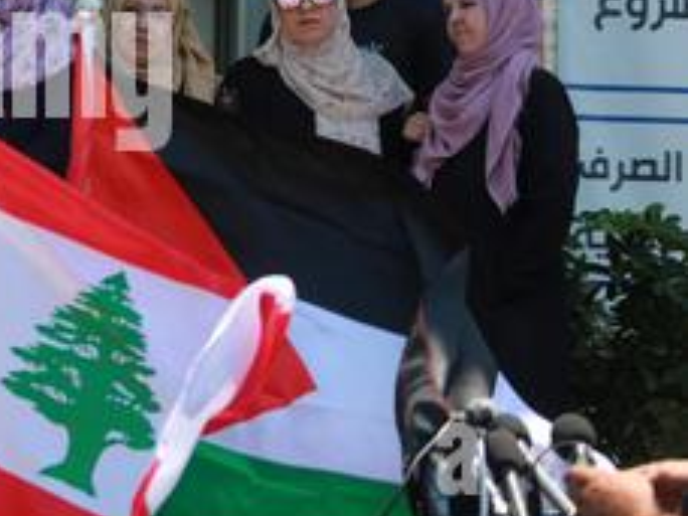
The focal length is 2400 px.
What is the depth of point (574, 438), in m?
4.414
